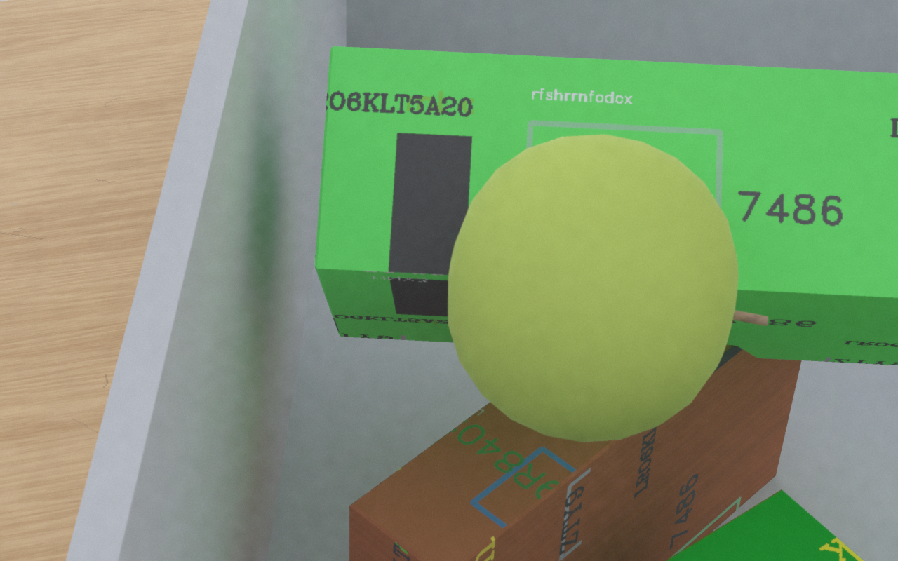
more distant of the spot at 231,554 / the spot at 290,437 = spot at 290,437
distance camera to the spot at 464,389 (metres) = 0.70
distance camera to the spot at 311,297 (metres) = 0.74
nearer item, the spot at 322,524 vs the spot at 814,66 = spot at 322,524
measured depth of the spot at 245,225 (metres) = 0.53
